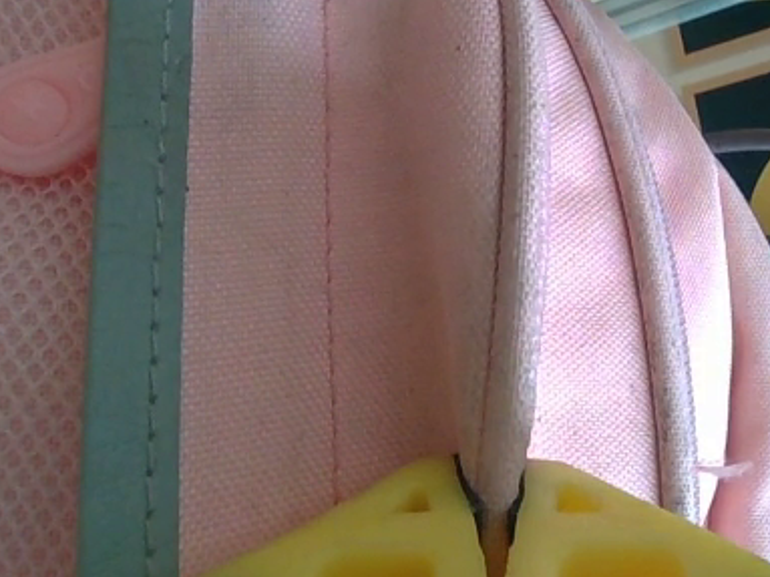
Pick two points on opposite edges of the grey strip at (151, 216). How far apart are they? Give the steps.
True size: about 1.0 cm
Opposite edges: (95, 214), (183, 218)
Size in the image = sqrt((183 - 95)^2 + (218 - 214)^2) = 88 px
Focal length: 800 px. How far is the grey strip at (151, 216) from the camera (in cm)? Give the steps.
Depth = focal length * true size / size in the image = 800 * 1.0 / 88 = 9.1 cm
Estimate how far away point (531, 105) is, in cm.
10.2
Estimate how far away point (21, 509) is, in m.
0.09
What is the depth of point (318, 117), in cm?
11.3
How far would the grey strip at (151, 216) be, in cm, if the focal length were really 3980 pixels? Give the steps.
Depth = focal length * true size / size in the image = 3980 * 1.0 / 88 = 45.2 cm
